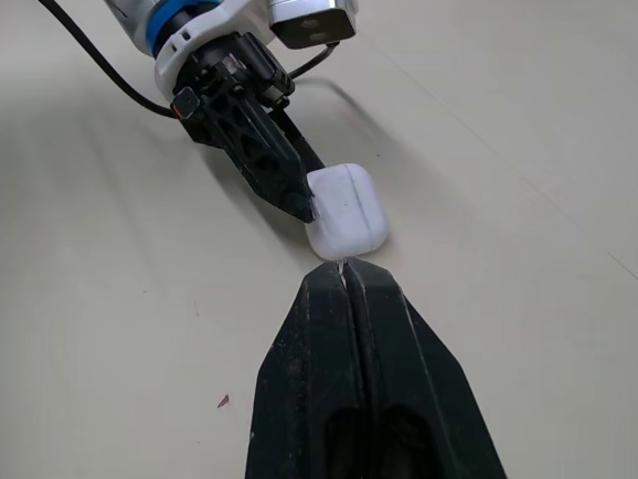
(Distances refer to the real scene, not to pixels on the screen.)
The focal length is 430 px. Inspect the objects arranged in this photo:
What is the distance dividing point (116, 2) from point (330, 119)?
0.15 metres

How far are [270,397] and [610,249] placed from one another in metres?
0.25

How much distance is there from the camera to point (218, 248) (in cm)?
23.6

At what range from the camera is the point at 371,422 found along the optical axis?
0.06 m

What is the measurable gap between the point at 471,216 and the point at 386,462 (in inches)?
8.42

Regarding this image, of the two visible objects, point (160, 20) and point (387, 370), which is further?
point (160, 20)

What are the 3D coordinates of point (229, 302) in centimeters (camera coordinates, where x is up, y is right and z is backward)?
(-3.2, -4.5, -21.7)

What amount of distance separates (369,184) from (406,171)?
1.96 inches

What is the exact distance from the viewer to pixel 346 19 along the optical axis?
202 mm

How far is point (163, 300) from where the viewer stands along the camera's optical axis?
21.6cm

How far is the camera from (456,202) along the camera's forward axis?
26.3cm

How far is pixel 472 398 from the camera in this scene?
6.3 centimetres

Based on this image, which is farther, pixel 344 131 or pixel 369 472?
pixel 344 131

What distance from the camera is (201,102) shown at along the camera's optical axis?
21.2cm

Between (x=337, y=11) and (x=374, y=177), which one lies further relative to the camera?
(x=374, y=177)

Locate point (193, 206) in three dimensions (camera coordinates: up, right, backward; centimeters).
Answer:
(1.9, -7.4, -25.3)

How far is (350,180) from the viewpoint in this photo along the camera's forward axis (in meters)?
0.23

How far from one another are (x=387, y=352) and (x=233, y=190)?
21.1 centimetres

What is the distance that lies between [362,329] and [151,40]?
22.1 centimetres

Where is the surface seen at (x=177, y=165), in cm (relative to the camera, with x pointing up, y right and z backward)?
(4.7, -9.0, -27.1)

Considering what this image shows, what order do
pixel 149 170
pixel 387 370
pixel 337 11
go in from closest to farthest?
1. pixel 387 370
2. pixel 337 11
3. pixel 149 170

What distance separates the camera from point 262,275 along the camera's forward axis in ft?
0.75

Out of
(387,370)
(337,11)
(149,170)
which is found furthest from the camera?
(149,170)
